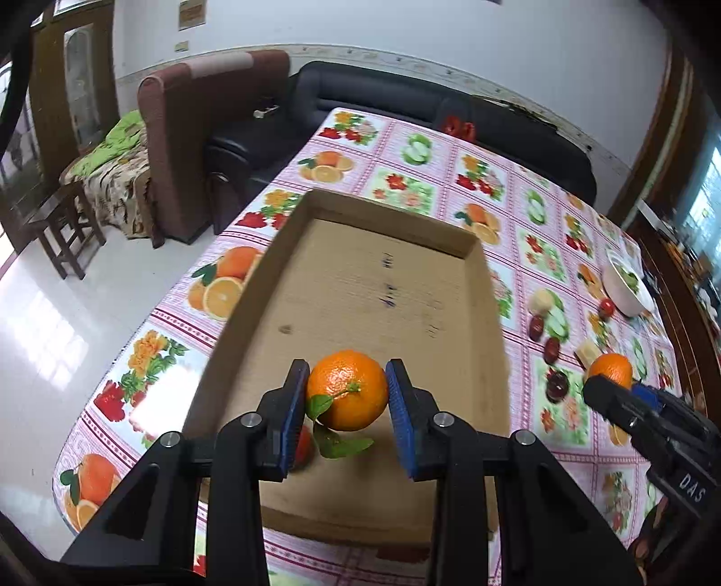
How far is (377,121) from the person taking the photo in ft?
1.434

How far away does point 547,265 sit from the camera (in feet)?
1.127

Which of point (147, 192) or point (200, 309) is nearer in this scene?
point (200, 309)

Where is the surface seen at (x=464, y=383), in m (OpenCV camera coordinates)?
(0.101, 0.075, 0.213)

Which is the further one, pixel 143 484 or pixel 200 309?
pixel 200 309

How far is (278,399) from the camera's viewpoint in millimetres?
94

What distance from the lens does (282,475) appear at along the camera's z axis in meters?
0.066

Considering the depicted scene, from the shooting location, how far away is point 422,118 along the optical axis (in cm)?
116.5

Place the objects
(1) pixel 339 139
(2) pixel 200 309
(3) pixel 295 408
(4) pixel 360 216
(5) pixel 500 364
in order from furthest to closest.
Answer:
(1) pixel 339 139, (4) pixel 360 216, (2) pixel 200 309, (5) pixel 500 364, (3) pixel 295 408

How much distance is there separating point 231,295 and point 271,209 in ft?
0.446

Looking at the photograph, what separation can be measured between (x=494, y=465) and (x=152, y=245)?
168.6cm

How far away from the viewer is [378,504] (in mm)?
147

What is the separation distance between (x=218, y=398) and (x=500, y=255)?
0.365 meters

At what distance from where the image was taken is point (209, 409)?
0.156 metres

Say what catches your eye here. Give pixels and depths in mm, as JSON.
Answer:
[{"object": "wide open tray", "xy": [361, 289], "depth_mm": 259}]

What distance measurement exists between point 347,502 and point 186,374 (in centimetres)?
14.8

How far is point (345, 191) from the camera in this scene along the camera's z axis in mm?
359

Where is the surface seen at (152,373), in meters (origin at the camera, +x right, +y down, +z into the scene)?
(-0.153, 0.061, 0.174)
